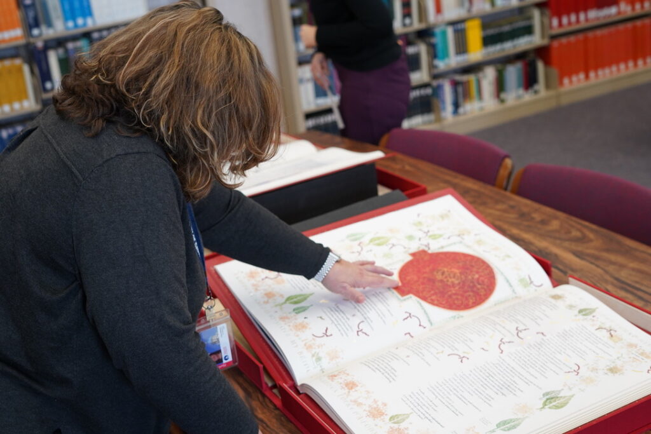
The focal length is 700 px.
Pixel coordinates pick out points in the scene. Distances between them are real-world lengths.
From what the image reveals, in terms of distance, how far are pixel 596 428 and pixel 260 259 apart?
62 cm

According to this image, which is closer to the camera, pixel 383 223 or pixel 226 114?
pixel 226 114

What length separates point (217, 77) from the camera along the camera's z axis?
853mm

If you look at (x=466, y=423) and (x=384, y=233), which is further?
(x=384, y=233)

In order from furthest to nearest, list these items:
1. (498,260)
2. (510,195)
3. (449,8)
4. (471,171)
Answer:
(449,8)
(471,171)
(510,195)
(498,260)

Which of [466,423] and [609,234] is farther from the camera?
[609,234]

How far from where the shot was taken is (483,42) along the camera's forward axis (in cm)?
502

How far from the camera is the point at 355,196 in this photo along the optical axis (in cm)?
174

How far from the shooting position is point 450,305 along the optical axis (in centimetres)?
122

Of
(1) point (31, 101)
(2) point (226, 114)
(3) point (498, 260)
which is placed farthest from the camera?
(1) point (31, 101)

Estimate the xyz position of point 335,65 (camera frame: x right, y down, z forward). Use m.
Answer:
(0.04, -0.60, 2.78)

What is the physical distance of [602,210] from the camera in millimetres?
1637

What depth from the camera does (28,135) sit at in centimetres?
98

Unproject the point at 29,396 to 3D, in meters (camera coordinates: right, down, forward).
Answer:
(-0.41, 0.25, 0.96)

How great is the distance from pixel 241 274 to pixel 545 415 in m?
0.65

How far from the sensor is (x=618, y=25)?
5.43 m

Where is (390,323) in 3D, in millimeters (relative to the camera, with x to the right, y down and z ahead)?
(109, 179, 1179)

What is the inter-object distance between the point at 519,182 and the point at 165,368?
1.28 meters

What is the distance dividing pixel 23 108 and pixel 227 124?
139 inches

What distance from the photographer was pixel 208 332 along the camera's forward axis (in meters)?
1.13

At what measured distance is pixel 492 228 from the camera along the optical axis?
145 cm

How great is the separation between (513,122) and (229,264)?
4191 millimetres

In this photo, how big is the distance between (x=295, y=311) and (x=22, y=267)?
49 centimetres
